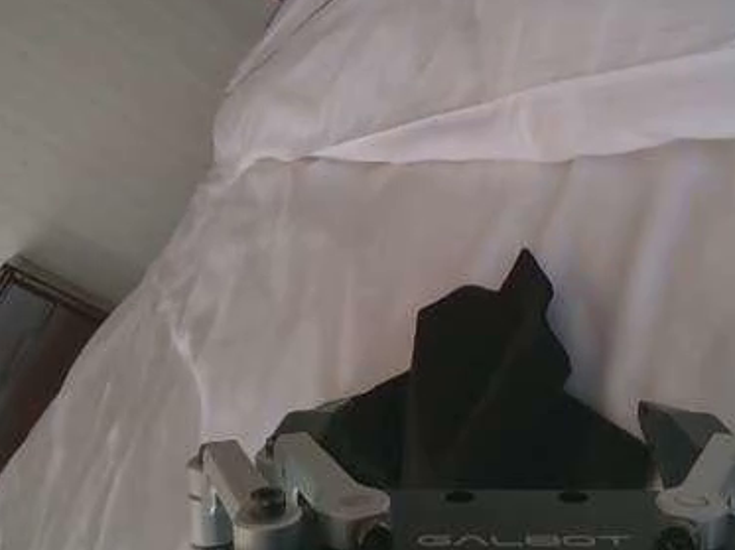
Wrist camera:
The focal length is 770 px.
What's the camera depth reading for the spot at pixel [426, 275]?
=> approx. 39 centimeters
How much more depth does the spot at pixel [24, 412] have than the spot at pixel [466, 87]?
=> approx. 254 centimeters
What's the distance to the spot at pixel [651, 347] from the camera position?
=> approx. 24 centimeters
If you stretched a string from the spot at pixel [79, 480] straight to the spot at pixel [491, 38], how long would it be?
=> approx. 71 centimeters
How distant is the spot at pixel [651, 347] from the spot at pixel [58, 414]?
=> approx. 131 centimeters
Is the spot at pixel [491, 38] at a shallower depth than the spot at pixel [58, 414]? Return a boolean.
=> true
i need the depth for the spot at pixel [79, 480]
=> approx. 88 centimeters
